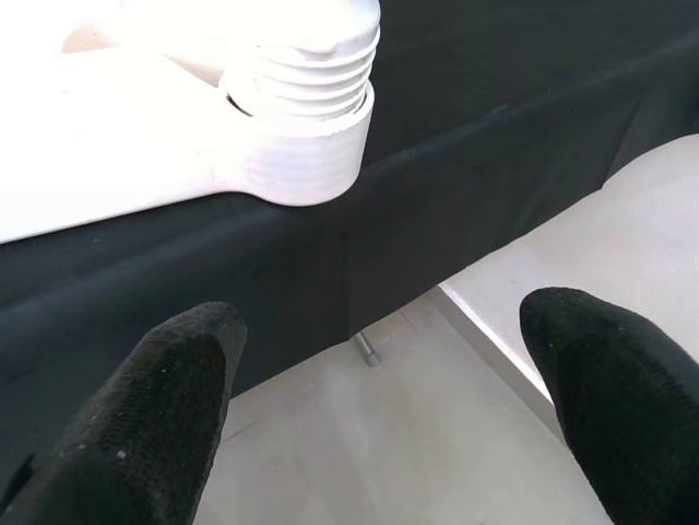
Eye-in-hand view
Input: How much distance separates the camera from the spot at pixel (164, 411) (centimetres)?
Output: About 6.4 centimetres.
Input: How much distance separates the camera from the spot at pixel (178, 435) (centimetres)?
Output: About 6.6 centimetres.
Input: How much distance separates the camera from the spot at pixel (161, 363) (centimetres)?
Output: About 6.9 centimetres.
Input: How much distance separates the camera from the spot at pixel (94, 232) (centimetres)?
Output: About 16.4 centimetres.
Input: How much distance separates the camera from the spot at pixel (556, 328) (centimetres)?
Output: About 8.5 centimetres.
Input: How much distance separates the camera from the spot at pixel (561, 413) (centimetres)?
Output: About 8.3 centimetres.
